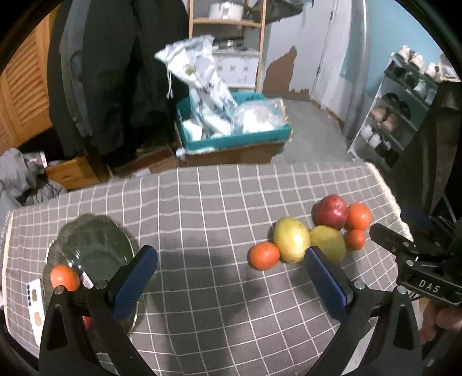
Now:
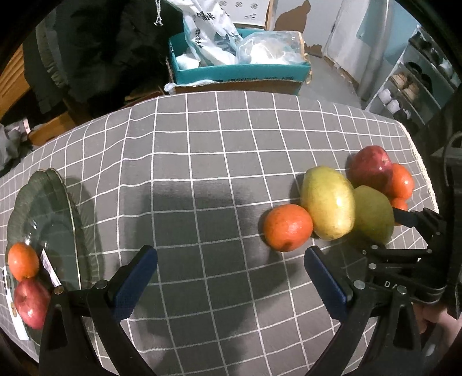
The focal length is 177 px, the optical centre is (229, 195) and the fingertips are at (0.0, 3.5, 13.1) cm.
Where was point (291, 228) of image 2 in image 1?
[265, 256]
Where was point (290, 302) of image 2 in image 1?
[270, 303]
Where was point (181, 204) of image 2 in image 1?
[199, 244]
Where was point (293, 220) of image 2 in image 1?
[265, 251]
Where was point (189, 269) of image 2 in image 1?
[204, 282]
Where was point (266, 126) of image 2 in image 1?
[252, 191]
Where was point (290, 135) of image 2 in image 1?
[269, 195]
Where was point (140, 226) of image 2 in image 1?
[175, 257]
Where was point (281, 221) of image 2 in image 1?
[259, 252]
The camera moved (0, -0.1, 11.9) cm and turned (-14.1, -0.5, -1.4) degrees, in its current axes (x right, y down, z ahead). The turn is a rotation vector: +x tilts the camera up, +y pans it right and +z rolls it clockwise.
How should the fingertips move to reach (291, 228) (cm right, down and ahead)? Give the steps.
Match in image 1: (265, 256)
Lens distortion: too large to triangulate
Depth by eye: about 14.2 cm
Right of the camera: about 5.3 cm
Down from the camera: about 2.8 cm
From the fingertips = (right, down, depth) - fingertips = (5.3, 2.8, 14.2) - (0.0, 3.5, 13.1) = (5.3, -0.7, 1.1) cm
If I closed now, would that point be between the fingertips? no
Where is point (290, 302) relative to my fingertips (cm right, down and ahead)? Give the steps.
Match in image 1: (270, 303)
Lens distortion: too large to triangulate
Depth by eye: about 15.1 cm
Right of the camera: about 6.3 cm
Down from the camera: about 11.0 cm
From the fingertips = (right, down, depth) - fingertips = (6.3, 11.0, 15.1) - (0.0, 3.5, 13.1) = (6.3, 7.5, 2.0) cm
If I closed now, would that point be between the fingertips? no
